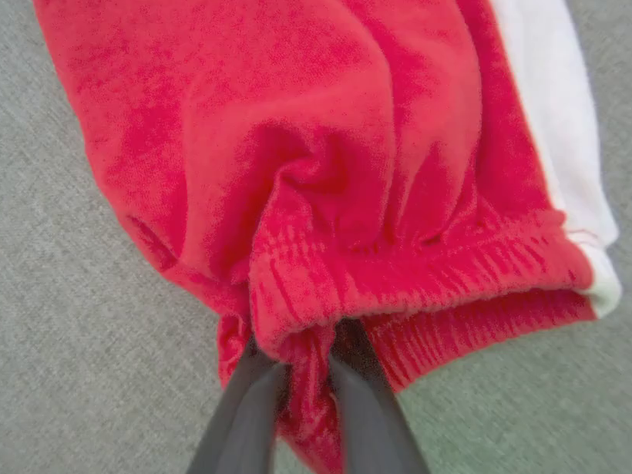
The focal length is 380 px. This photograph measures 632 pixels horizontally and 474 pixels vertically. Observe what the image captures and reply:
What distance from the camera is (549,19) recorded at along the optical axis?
111mm

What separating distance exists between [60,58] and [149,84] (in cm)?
3.3

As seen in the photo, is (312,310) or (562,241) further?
(562,241)

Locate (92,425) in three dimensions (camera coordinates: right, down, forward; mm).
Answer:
(-68, 57, 111)

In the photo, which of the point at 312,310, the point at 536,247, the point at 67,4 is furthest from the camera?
the point at 67,4

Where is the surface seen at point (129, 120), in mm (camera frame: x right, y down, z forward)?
(-55, -34, 110)

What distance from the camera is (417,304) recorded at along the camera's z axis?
8.1 cm

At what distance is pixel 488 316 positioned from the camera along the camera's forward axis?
10.0 cm

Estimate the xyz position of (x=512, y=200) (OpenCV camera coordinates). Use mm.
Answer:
(52, -10, 101)

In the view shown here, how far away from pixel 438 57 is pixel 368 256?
0.05m

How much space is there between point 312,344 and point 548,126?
87 millimetres

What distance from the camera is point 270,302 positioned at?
7.5 cm

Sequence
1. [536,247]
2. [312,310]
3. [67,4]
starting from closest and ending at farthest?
[312,310], [536,247], [67,4]

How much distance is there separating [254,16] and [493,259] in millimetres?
88

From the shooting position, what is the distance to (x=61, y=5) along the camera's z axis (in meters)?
0.12

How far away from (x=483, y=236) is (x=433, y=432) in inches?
2.24

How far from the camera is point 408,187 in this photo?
9.2cm

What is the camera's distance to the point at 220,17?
0.349 feet

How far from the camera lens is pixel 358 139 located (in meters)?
0.08

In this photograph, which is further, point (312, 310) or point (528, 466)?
point (528, 466)

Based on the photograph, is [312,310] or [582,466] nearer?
[312,310]

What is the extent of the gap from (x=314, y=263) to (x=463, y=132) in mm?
51

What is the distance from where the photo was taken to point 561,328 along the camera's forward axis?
11.0cm
